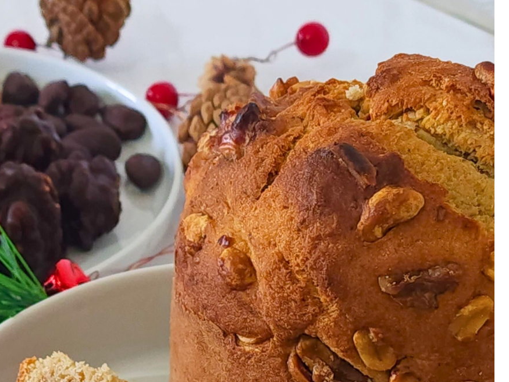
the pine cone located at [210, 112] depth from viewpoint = 57.7 cm
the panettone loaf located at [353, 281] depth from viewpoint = 36.9 cm
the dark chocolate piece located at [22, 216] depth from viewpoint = 50.6 cm
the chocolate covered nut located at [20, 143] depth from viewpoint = 55.1 cm
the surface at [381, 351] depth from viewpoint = 37.2 cm
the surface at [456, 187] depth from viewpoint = 37.4 cm
